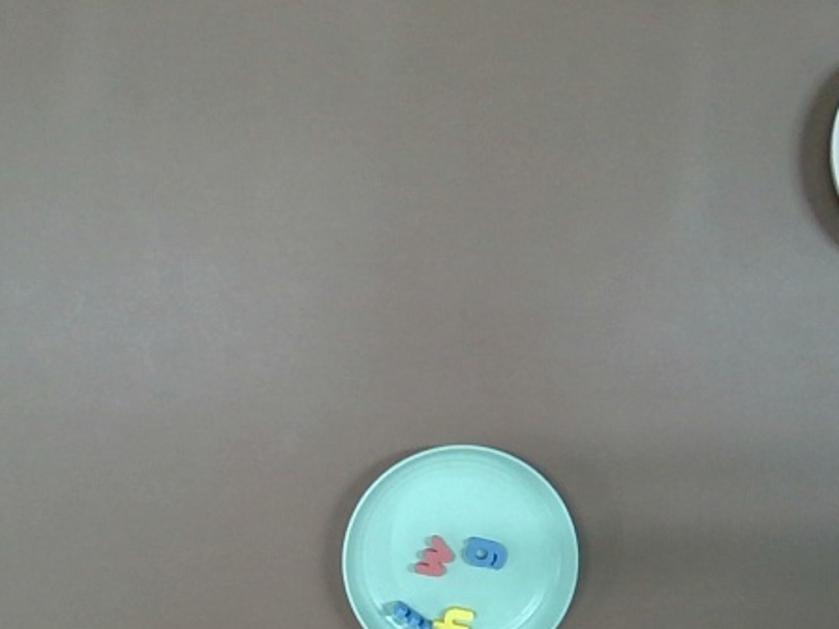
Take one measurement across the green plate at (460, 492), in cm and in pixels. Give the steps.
Real size ≈ 19.6 cm
Edges: (344, 561), (577, 561)
Size in the image = 577 - 344 = 233 px
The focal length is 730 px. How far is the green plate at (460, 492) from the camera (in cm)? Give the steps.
Depth = focal length · real size / size in the image = 730 · 19.6 / 233 = 61.4 cm
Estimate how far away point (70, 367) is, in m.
0.625
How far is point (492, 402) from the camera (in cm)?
63.0
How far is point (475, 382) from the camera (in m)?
0.629
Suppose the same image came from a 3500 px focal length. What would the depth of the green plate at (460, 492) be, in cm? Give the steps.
Depth = focal length · real size / size in the image = 3500 · 19.6 / 233 = 294.4 cm
